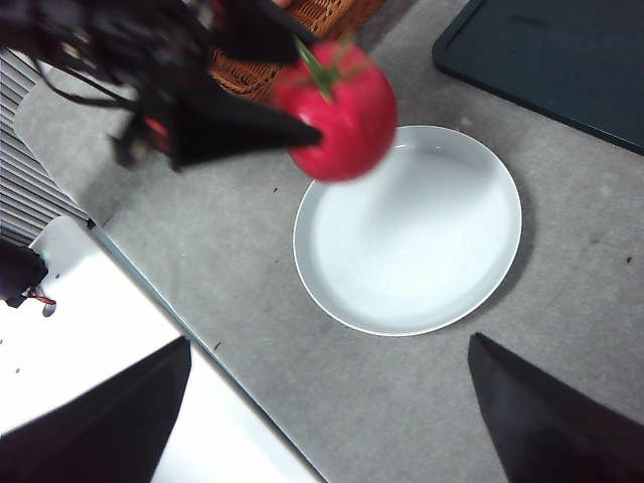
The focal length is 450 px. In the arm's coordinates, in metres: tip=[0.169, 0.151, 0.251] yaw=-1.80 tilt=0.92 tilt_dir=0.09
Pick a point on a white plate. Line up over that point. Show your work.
White plate: at (453, 292)
Spot straight below the gripper: (458, 430)
Error right in the image ≈ 0.009 m
Error up in the image ≈ 0.097 m
Image right, in the arm's axes = (cos(yaw), sin(yaw)) = (cos(-1.80), sin(-1.80)) = (-0.227, -0.974)
Image up, in the arm's axes = (-sin(yaw), cos(yaw)) = (0.974, -0.227)
Move = error right · image right + error up · image up = 0.009 · (-0.227, -0.974) + 0.097 · (0.974, -0.227) = (0.092, -0.031) m
Goal = tip + move = (0.169, 0.151) + (0.092, -0.031) = (0.261, 0.120) m
Length of the move = √(0.092² + (-0.031)²) = 0.097 m
Lined up before moving (within 0.02 m)? 0.097 ≥ 0.02, so no
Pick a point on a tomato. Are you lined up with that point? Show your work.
Tomato: at (342, 111)
Spot straight below the gripper: (458, 430)
Error right in the image ≈ -0.015 m
Error up in the image ≈ 0.136 m
Image right, in the arm's axes = (cos(yaw), sin(yaw)) = (cos(-1.80), sin(-1.80)) = (-0.227, -0.974)
Image up, in the arm's axes = (-sin(yaw), cos(yaw)) = (0.974, -0.227)
Move = error right · image right + error up · image up = -0.015 · (-0.227, -0.974) + 0.136 · (0.974, -0.227) = (0.136, -0.016) m
Goal = tip + move = (0.169, 0.151) + (0.136, -0.016) = (0.305, 0.135) m
Length of the move = √(0.136² + (-0.016)²) = 0.137 m
Lined up (within 0.02 m)? 0.137 ≥ 0.02, so no
